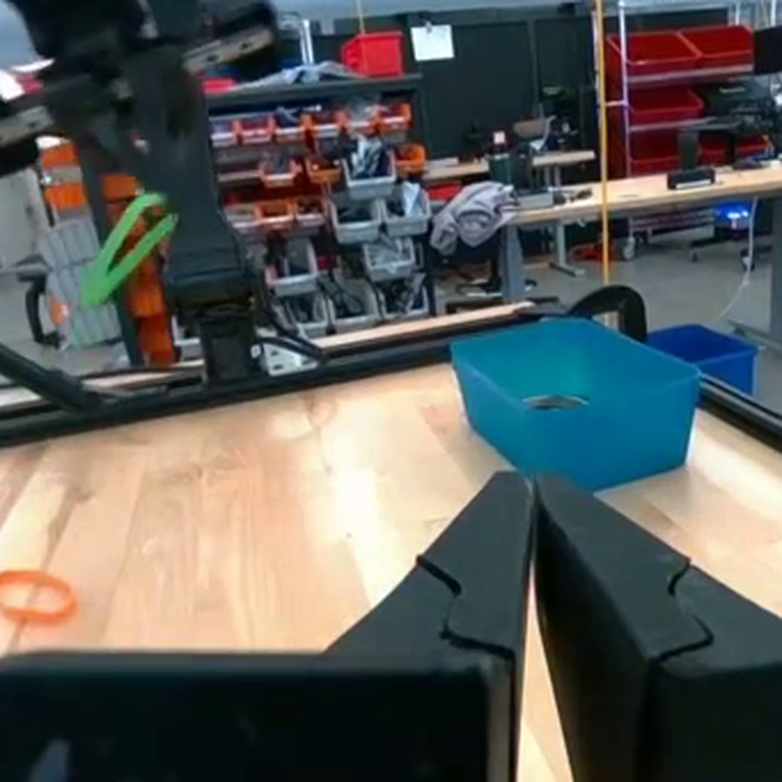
Q1. What is the remaining forward travel for the fingers to reach the teal bin at (551, 429)? Reply in plain English.
A1. 0.333 metres in the pointing direction.

Q2. how far sideways is the teal bin at (551, 429) from the tool tip
Reply in plain English.
A2. It comes to 0.052 metres to the right.

